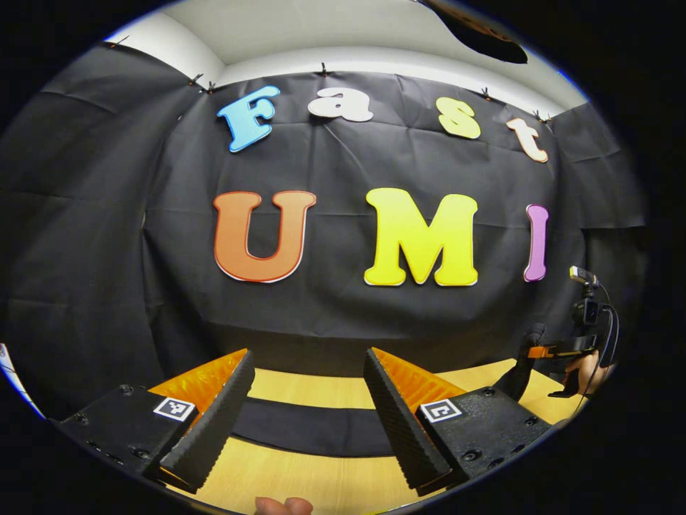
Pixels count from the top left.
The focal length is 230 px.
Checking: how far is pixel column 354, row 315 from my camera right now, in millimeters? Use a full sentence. From where the picture was taken, pixel column 354, row 315 is about 614 mm away.
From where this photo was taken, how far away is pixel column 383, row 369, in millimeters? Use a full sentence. The estimated depth of pixel column 383, row 369 from the camera is 115 mm.
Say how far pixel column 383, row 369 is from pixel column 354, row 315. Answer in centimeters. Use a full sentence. The real-world distance between pixel column 383, row 369 and pixel column 354, row 315 is approximately 51.1 cm.
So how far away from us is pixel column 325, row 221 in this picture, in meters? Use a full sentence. From where the picture was taken, pixel column 325, row 221 is about 0.618 m away.
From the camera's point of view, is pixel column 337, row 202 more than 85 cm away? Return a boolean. false
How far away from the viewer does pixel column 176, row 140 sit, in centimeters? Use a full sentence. Along the camera's viewing axis, pixel column 176, row 140 is 56.3 cm out.
